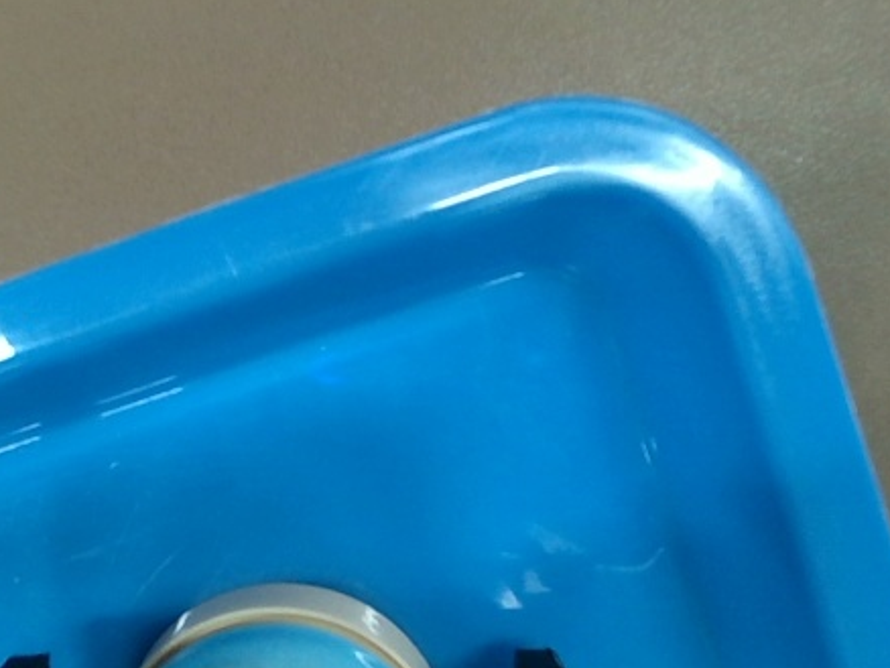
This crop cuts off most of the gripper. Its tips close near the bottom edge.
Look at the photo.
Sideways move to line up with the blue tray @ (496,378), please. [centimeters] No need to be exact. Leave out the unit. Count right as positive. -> 4
